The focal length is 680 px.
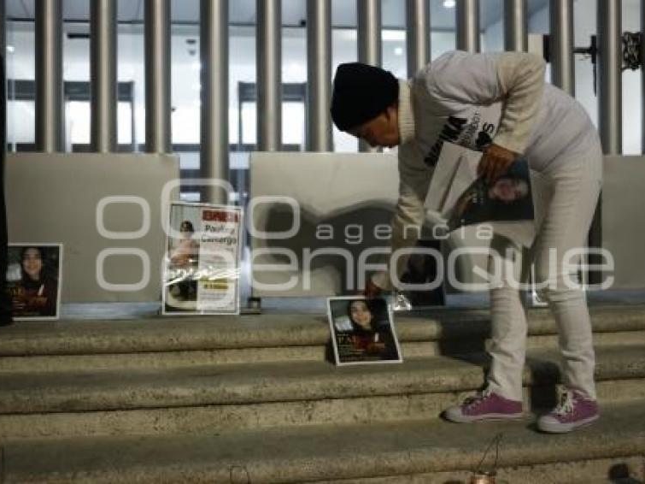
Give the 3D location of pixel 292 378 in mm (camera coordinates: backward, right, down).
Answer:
(-2079, -91, 413)

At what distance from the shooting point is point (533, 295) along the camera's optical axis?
2.90 metres

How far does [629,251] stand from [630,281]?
0.48 feet

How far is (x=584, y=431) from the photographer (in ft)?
6.30

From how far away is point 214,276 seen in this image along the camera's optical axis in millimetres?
2780

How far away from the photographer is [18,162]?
116 inches

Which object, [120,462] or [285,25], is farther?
[285,25]

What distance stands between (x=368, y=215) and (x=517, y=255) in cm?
113

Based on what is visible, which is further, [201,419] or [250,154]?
[250,154]

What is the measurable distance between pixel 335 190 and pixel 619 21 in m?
1.90

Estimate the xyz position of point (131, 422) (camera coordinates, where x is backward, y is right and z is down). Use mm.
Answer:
(-1991, -551, 522)

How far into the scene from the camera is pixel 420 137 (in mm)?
1984

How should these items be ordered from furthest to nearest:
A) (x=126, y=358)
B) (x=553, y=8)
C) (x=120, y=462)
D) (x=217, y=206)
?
(x=553, y=8) > (x=217, y=206) > (x=126, y=358) > (x=120, y=462)

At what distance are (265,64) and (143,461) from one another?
2111 millimetres

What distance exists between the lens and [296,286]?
9.90 feet

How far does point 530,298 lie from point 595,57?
59.9 inches

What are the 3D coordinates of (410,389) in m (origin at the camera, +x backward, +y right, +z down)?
(-2.10, 0.27, 0.45)

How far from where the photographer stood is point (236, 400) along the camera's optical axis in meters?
2.02

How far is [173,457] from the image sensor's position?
1.79 metres

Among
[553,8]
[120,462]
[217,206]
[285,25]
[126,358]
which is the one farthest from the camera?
[285,25]

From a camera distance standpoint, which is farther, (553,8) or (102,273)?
(553,8)

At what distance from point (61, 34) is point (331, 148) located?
1401mm

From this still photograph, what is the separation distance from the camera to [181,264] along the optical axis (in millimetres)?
2767
